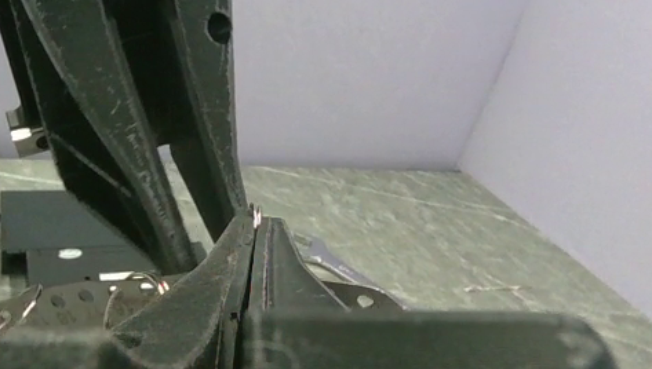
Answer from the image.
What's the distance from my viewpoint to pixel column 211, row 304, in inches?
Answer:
3 in.
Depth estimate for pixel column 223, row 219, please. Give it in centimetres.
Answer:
17 cm.
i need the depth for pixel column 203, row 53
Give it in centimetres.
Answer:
17 cm.
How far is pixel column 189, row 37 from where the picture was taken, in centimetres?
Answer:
17 cm.
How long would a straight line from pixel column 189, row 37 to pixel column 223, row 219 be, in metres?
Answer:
0.05 m.
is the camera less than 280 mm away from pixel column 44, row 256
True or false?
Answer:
False.
